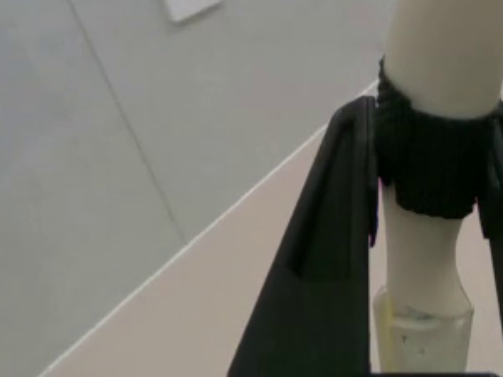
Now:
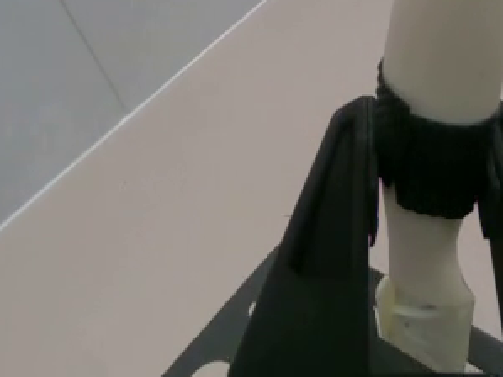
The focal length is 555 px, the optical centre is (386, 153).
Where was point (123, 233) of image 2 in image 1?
[176, 358]
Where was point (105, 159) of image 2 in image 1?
[163, 284]
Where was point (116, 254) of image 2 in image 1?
out of view
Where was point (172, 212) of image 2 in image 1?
[220, 340]
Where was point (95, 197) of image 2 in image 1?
[152, 321]
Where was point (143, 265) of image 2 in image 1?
out of view
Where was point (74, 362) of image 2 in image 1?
out of view
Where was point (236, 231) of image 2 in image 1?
hidden
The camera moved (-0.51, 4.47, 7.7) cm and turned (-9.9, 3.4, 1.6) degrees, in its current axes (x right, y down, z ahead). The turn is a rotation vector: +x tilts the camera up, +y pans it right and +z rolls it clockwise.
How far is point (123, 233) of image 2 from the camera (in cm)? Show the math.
In image 1: (176, 358)
Lens distortion: small
With the camera's turn undone = (176, 358) rotated by (9.9, -3.4, -1.6) degrees = (153, 264)
Disparity in y = 264 - 233 = 31 px
Pixels from centre = 264 - 153 = 111 px
Depth = (focal length × move down - pixels from centre × move ahead) / disparity = (555 × 4.47 - 111 × 7.7) / 31 = (2480.85 - 854.7) / 31 = 1626.15 / 31 = 52.5 cm
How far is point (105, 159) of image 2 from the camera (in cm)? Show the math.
In image 1: (163, 284)
Lens distortion: small
With the camera's turn undone = (163, 284) rotated by (9.9, -3.4, -1.6) degrees = (133, 194)
Disparity in y = 194 - 159 = 35 px
Pixels from centre = 194 - 153 = 41 px
Depth = (focal length × move down - pixels from centre × move ahead) / disparity = (555 × 4.47 - 41 × 7.7) / 35 = (2480.85 - 315.7) / 35 = 2165.15 / 35 = 61.9 cm
